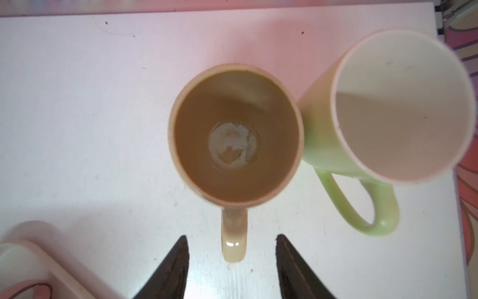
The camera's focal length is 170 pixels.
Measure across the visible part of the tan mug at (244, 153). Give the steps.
Real size ≈ 8.0 cm
Opposite edges: (187, 184), (302, 123)
Size in pixels = √((302 - 187)² + (184 - 123)²) = 130 px
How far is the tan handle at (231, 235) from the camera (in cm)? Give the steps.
Real size ≈ 1.8 cm
Opposite edges: (221, 235), (247, 235)
Size in pixels = 247 - 221 = 26 px
Distance from the camera = focal length × real size / size in pixels = 170 × 1.8 / 26 = 11.8 cm
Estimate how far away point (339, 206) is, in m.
0.141
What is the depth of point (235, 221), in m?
0.112
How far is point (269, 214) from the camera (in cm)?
18.9
